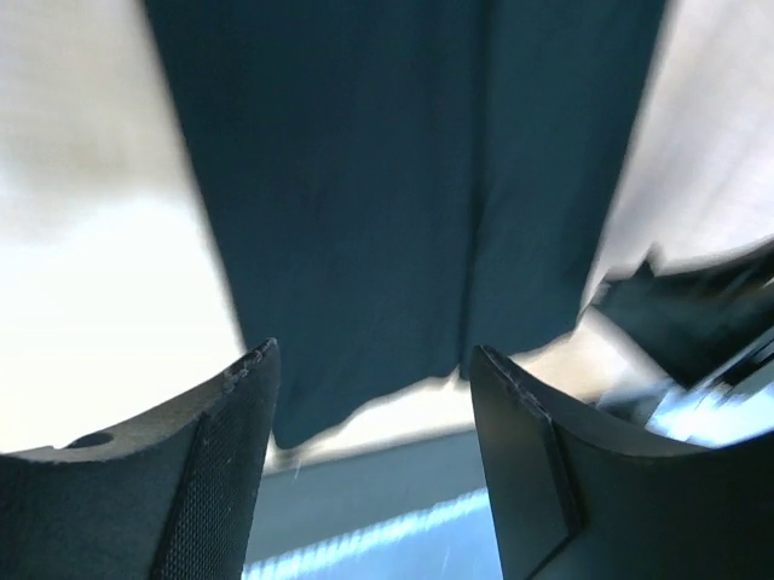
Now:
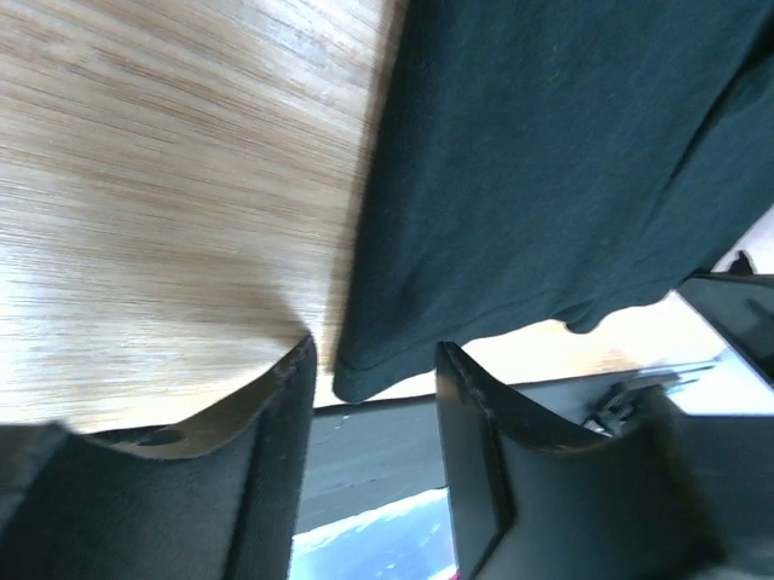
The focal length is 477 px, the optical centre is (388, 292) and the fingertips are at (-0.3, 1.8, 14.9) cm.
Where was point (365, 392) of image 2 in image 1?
[288, 441]
